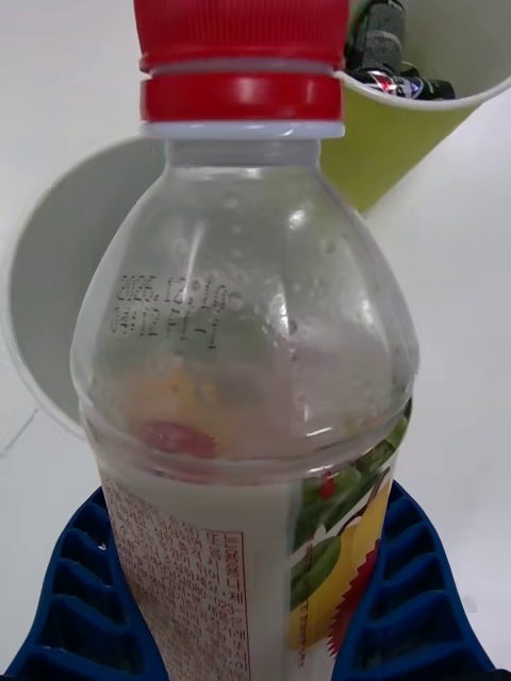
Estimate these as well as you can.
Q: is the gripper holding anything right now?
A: yes, it's holding a clear plastic bottle with a red cap.
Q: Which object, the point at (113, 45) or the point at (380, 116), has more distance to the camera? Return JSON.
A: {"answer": "point at (113, 45)"}
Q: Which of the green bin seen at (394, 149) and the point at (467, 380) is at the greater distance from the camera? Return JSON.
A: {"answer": "point at (467, 380)"}
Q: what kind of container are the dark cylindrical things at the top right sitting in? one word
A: bin
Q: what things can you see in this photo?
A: a bottle, two round bins, small dark cylindrical items, blue gripper fingers
